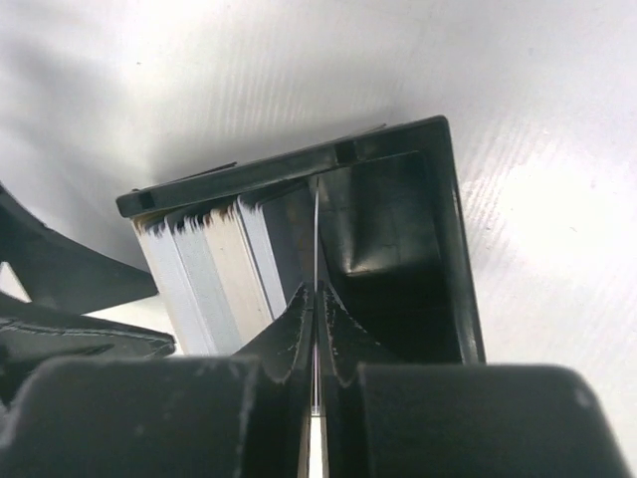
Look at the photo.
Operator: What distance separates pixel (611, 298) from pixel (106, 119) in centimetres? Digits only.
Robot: 32.6
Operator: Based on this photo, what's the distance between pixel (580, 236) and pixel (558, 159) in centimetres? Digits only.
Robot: 4.4
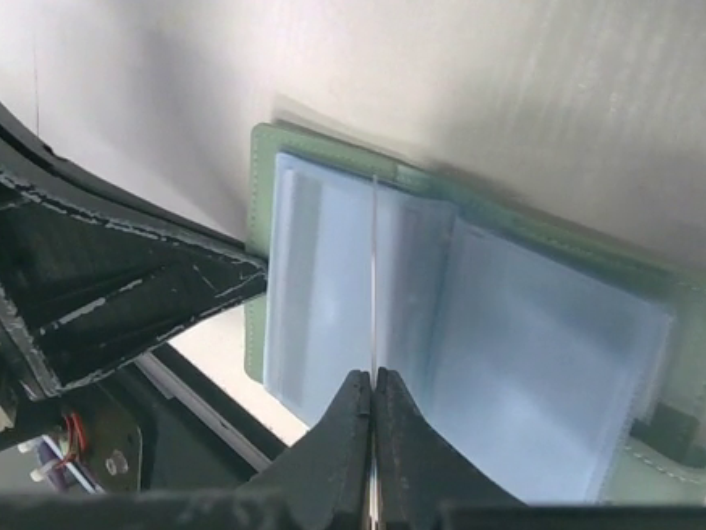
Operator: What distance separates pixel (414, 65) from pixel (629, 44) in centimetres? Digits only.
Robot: 6.0
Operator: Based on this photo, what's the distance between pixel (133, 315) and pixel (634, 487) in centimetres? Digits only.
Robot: 16.3
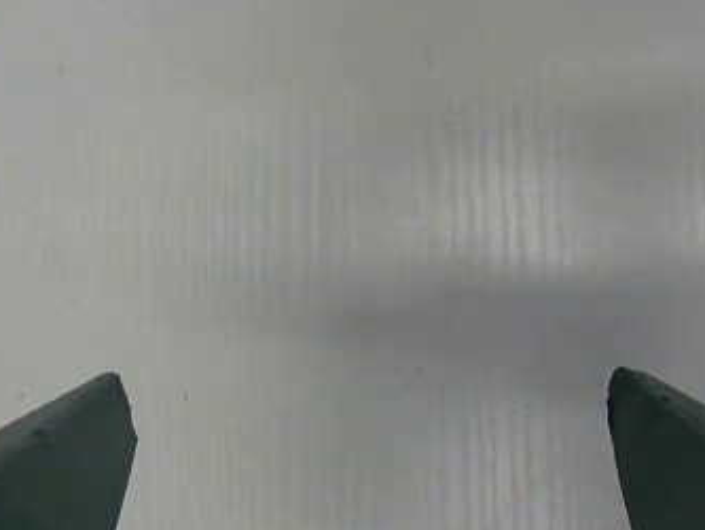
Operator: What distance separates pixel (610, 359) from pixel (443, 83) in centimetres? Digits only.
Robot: 8.4
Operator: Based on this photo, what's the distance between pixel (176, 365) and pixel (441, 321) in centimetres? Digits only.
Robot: 8.3
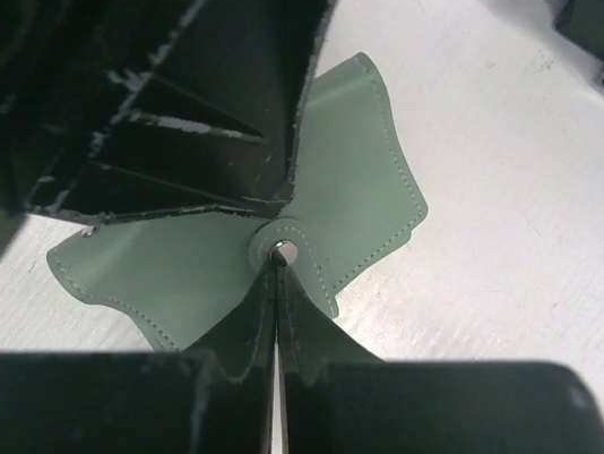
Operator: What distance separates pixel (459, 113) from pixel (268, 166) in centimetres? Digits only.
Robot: 10.3
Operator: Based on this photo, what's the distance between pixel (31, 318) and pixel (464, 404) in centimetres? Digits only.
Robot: 16.6
